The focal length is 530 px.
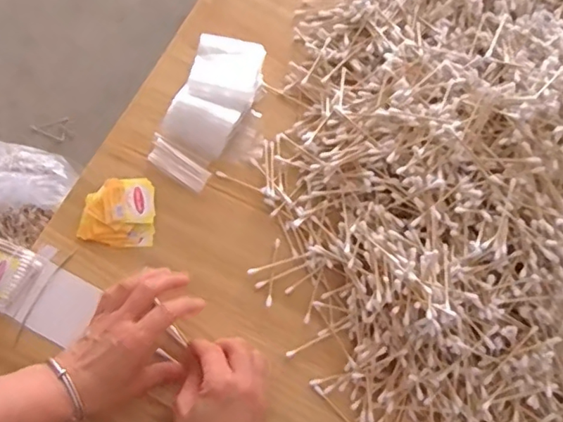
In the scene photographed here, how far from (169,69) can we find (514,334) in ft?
1.35

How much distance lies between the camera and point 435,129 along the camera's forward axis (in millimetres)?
508

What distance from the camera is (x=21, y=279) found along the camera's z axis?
0.46 m

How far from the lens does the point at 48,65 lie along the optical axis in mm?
1146

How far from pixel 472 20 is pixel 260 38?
21.7 cm

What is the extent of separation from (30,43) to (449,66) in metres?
0.95

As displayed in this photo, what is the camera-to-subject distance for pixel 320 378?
0.47 meters

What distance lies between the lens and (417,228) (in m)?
0.49

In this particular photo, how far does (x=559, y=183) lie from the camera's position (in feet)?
1.67

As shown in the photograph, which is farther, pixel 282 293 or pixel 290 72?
pixel 290 72

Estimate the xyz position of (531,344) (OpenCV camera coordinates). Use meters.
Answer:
(0.209, 0.114, 0.475)

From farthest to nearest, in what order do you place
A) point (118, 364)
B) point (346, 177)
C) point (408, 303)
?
point (346, 177) → point (408, 303) → point (118, 364)

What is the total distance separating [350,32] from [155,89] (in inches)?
8.45

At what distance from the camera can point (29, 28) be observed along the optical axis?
1.13 metres

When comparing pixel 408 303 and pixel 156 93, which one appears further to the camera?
pixel 156 93

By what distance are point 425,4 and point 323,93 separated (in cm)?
16.0

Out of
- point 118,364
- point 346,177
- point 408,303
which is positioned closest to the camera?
point 118,364

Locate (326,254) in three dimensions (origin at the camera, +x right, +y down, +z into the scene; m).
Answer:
(0.041, 0.041, 0.507)

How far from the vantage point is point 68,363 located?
1.341 ft

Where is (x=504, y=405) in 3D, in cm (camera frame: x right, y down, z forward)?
(19.0, 16.9, 47.9)

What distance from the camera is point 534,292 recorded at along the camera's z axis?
48.4 centimetres

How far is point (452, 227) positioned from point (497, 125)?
0.366 feet

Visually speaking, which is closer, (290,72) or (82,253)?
(82,253)
